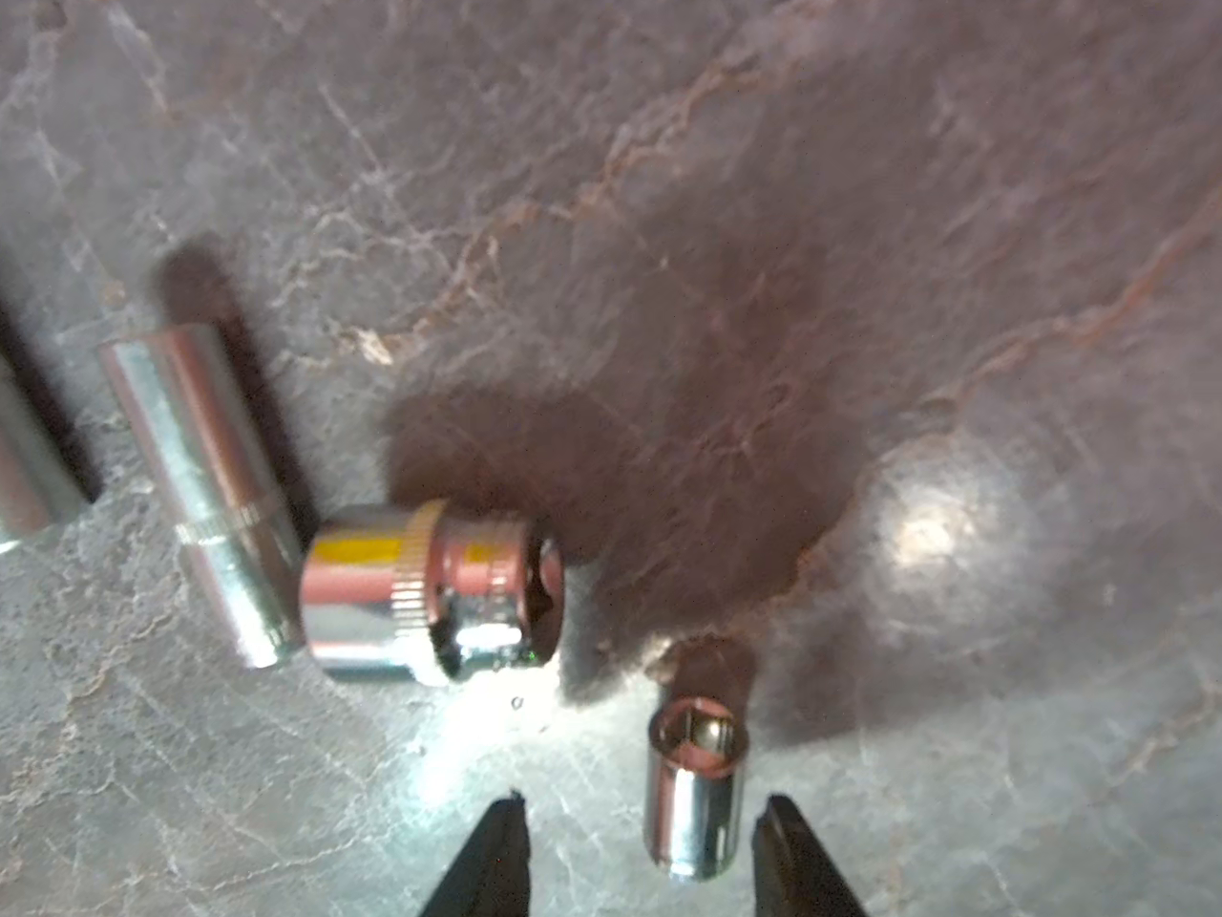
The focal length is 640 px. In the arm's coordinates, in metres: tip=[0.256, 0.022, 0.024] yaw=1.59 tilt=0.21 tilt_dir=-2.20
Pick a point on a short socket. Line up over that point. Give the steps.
Short socket: at (430, 589)
Where the gripper would land: (640, 817)
Error right in the picture ≈ -0.025 m
Error up in the picture ≈ 0.039 m
Picture right, in the arm's axes = (cos(yaw), sin(yaw)) = (cos(1.59), sin(1.59)) = (-0.019, 1.000)
Picture up, in the arm's axes = (-sin(yaw), cos(yaw)) = (-1.000, -0.019)
Move = error right × picture right + error up × picture up = -0.025 × (-0.019, 1.000) + 0.039 × (-1.000, -0.019) = (-0.039, -0.026) m
Goal = tip + move = (0.256, 0.022) + (-0.039, -0.026) = (0.217, -0.004) m
Distance to move = √((-0.039)² + (-0.026)²) = 0.047 m
Lined up already (within 0.02 m)? 0.047 ≥ 0.02, so no
